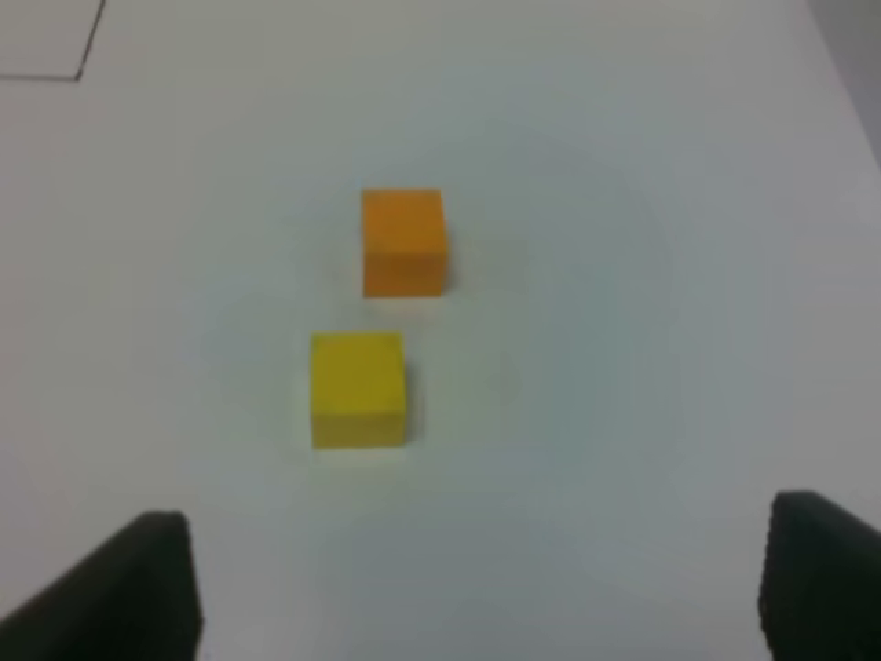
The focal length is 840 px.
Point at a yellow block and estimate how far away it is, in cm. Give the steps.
Pixel: (359, 390)
Endpoints: (359, 332), (359, 448)
Span in the image = 448 - 332 = 116 px
Actual span: about 5.2 cm
Depth = focal length * actual span / span in the image = 840 * 5.2 / 116 = 37.7 cm
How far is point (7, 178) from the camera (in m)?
0.444
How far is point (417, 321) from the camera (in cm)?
42.6
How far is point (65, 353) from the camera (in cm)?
39.1
